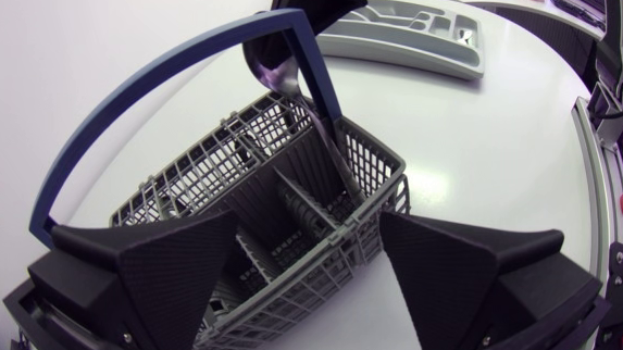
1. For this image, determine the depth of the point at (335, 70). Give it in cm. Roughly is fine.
Maybe 44 cm.
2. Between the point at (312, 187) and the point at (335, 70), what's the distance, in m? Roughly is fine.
0.30 m or so.
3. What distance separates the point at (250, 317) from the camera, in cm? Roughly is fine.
Around 13 cm.
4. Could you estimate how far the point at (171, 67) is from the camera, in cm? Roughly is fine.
Roughly 9 cm from the viewpoint.
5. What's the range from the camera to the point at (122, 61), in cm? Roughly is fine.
Roughly 41 cm.
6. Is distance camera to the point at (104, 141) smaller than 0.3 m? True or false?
false
